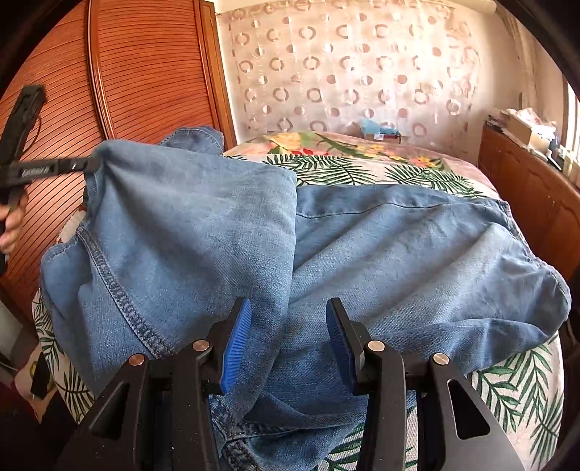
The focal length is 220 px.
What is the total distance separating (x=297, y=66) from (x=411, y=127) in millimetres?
1121

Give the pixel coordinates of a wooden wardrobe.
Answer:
[145, 73]

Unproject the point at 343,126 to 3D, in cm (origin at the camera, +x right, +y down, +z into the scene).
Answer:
(51.4, -113.0, 181.3)

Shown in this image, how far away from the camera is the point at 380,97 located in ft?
5.00

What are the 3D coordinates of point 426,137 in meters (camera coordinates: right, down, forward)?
(1.204, -0.999, 1.544)

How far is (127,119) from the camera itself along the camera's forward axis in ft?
2.11

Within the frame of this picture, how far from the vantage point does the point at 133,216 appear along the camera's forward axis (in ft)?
0.53

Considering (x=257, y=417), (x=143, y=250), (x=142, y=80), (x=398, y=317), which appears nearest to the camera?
(x=257, y=417)

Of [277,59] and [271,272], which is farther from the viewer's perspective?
[277,59]

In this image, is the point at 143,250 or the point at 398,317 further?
the point at 143,250

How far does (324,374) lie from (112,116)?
3.238 ft

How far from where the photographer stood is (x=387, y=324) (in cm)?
11.9

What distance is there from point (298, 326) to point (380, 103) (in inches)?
82.73

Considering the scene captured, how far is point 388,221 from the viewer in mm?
191

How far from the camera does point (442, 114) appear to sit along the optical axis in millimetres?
1348

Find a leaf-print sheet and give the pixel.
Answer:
[518,384]

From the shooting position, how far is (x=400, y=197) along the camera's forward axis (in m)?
0.21

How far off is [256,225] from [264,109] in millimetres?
2233

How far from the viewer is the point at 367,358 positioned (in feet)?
0.24
